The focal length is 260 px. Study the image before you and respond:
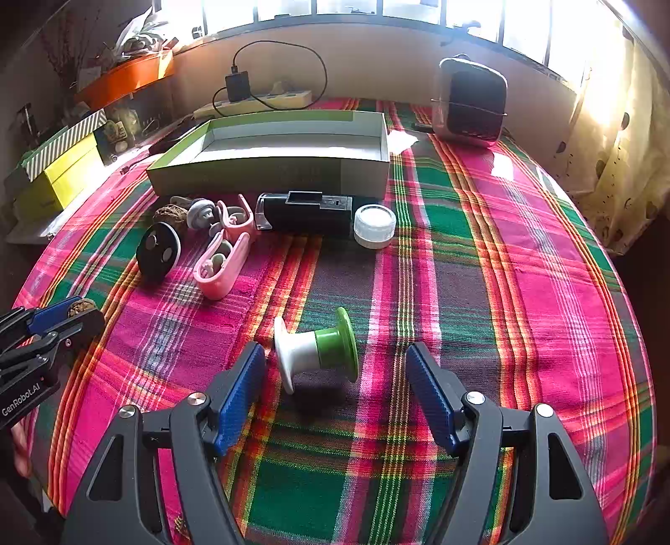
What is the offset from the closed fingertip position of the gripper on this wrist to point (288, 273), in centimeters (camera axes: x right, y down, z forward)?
(-2.9, -4.1, 2.7)

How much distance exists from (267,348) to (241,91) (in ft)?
1.754

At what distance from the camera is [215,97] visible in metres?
0.484

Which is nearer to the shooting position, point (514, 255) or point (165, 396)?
point (165, 396)

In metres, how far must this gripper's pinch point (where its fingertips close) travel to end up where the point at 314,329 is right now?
0.016

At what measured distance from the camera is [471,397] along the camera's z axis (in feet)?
0.228

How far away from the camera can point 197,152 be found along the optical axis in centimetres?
27.7

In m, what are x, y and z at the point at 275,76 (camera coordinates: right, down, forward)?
(-0.134, -0.475, 0.450)

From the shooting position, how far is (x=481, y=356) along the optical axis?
11.9 cm

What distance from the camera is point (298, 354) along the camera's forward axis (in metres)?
0.099

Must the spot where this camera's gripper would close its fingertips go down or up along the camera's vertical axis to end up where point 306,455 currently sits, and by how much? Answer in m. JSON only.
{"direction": "down", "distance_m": 0.038}

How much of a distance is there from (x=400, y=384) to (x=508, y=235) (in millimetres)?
161

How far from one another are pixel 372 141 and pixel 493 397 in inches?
11.42

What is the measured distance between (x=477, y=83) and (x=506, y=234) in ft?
0.773

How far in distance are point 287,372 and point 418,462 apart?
0.234 ft

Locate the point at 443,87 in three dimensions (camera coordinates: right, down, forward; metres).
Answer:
(0.148, -0.261, 0.250)

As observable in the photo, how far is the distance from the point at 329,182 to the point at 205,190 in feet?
0.402

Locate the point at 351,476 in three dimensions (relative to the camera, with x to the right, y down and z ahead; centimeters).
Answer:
(0.8, 8.3, 8.7)

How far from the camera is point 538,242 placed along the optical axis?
0.176 meters

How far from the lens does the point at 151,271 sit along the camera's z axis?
5.79 inches

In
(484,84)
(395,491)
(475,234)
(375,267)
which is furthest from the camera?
(484,84)

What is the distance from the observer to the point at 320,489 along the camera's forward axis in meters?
0.083

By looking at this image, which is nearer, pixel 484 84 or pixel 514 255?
pixel 514 255

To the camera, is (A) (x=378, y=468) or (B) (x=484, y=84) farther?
(B) (x=484, y=84)

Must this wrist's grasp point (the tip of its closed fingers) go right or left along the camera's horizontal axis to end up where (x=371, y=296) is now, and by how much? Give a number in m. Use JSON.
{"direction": "right", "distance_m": 0.020}

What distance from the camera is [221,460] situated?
0.290 feet

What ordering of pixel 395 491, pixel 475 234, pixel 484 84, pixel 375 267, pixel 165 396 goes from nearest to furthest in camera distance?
1. pixel 395 491
2. pixel 165 396
3. pixel 375 267
4. pixel 475 234
5. pixel 484 84
